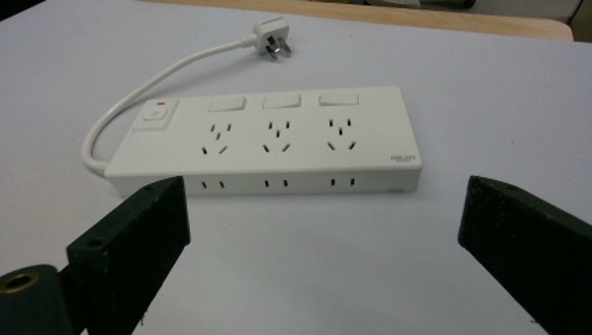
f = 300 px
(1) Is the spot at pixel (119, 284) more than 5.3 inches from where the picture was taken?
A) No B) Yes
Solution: A
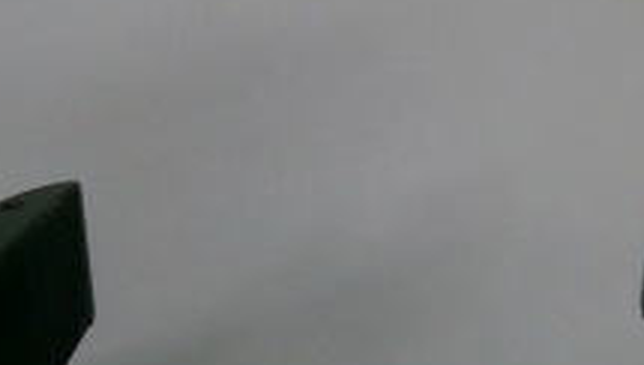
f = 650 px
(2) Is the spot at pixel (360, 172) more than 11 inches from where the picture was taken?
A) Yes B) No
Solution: B
